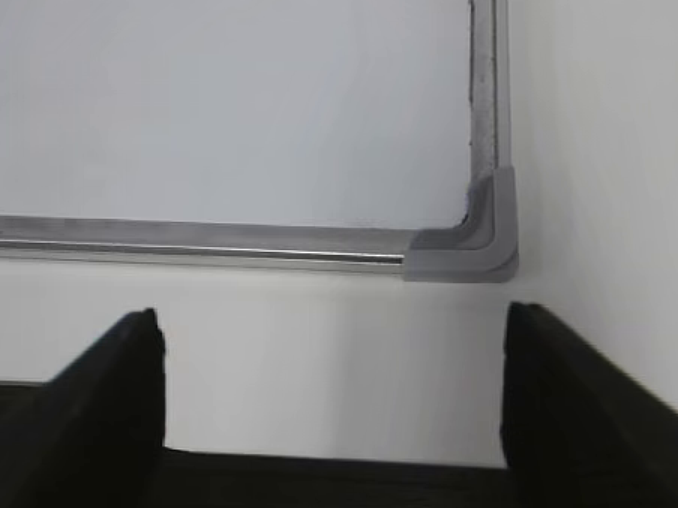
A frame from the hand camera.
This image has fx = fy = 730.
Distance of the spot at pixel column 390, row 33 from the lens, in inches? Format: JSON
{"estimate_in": 13.5}
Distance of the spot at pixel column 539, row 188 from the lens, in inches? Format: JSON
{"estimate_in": 12.6}
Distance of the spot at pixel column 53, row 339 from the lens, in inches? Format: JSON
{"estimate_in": 12.6}
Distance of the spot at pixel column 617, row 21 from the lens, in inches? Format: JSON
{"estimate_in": 13.3}
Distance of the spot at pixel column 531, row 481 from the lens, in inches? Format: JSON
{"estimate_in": 4.3}
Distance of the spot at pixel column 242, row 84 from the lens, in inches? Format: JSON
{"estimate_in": 13.5}
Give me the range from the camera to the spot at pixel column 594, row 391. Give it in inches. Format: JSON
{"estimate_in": 3.6}
